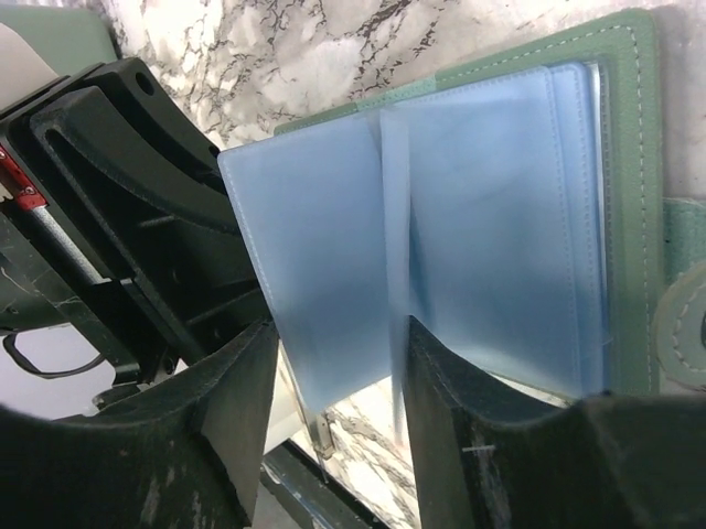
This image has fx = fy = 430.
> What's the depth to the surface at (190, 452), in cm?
Somewhere near 6.9 cm.
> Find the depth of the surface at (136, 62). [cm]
Close to 14.2 cm.
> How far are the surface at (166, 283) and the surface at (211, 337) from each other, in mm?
Approximately 30 mm.
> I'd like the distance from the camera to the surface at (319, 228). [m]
It's about 0.139 m away.
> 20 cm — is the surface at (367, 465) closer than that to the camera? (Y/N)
N
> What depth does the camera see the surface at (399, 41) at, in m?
0.144 m.
